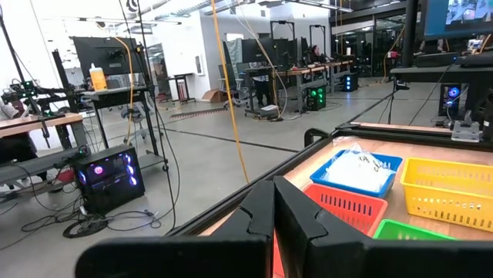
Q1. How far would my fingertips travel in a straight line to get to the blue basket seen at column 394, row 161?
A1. 42.5 cm in a straight line.

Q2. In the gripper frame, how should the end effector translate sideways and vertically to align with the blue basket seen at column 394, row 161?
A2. It's 25.3 cm to the right and 13.0 cm down.

